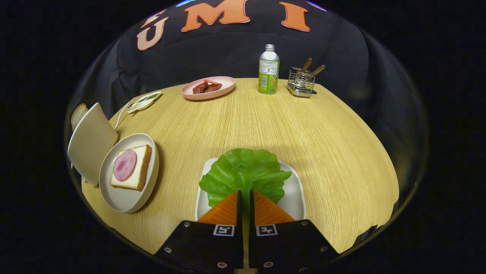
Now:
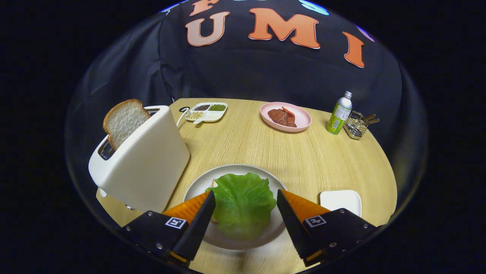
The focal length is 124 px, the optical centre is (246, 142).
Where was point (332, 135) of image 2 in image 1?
[265, 95]
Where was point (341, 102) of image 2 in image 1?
[262, 56]
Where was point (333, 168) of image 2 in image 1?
[248, 127]
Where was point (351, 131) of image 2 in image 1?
[294, 89]
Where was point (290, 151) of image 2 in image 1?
[194, 117]
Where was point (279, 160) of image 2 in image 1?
[178, 127]
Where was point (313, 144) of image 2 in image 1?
[229, 106]
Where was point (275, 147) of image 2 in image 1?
[182, 116]
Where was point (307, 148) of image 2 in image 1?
[218, 111]
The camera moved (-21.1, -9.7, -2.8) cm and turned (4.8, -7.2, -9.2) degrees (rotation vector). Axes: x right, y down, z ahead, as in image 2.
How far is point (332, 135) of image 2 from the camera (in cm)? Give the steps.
Match in image 1: (265, 95)
Lens distortion: too large to triangulate
Estimated depth ~ 41.6 cm
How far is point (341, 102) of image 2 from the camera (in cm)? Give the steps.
Match in image 1: (262, 56)
Lens distortion: too large to triangulate
Estimated depth ~ 32.9 cm
